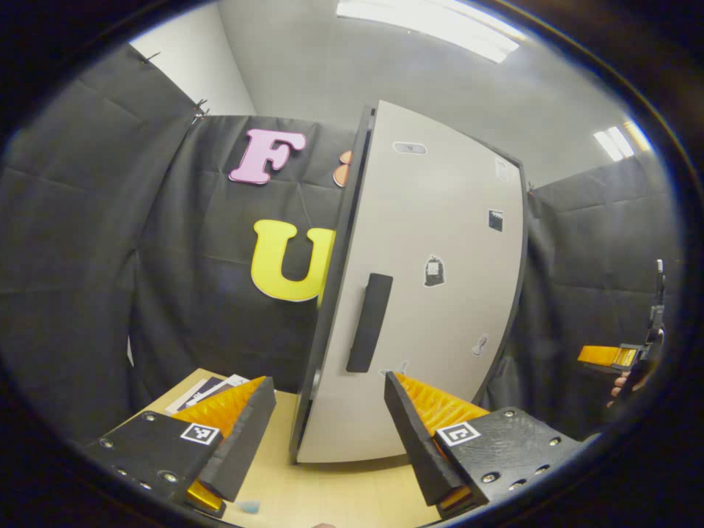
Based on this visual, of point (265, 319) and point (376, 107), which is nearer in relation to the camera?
point (376, 107)

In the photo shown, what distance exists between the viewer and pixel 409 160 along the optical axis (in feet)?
1.238

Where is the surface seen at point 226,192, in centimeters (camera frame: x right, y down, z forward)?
(-53.7, -35.9, 87.3)

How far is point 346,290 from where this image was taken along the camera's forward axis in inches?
13.99

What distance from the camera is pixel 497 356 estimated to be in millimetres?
403

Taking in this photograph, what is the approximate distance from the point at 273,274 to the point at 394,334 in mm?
642

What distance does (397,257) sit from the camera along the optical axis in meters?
0.369

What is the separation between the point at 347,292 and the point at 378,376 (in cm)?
18.1

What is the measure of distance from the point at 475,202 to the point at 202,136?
1218mm

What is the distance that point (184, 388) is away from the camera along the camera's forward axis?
59.3cm

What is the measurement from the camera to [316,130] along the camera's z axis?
40.41 inches

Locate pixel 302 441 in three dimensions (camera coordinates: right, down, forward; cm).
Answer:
(-8.9, 41.2, 34.0)

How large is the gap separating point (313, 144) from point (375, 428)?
4.131 feet

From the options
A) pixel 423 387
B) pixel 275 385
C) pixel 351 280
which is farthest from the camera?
pixel 275 385

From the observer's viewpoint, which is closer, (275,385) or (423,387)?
(423,387)

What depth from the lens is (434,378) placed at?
380 mm

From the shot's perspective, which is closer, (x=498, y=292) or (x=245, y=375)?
(x=498, y=292)

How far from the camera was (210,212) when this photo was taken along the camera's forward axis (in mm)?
837

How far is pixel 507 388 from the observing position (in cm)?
68.5

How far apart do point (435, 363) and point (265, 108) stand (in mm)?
3457

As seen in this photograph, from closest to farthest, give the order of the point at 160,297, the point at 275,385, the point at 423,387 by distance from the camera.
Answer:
the point at 423,387
the point at 160,297
the point at 275,385

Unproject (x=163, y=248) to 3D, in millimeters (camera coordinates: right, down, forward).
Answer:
(-778, -79, 740)

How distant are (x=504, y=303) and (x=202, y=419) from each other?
512mm
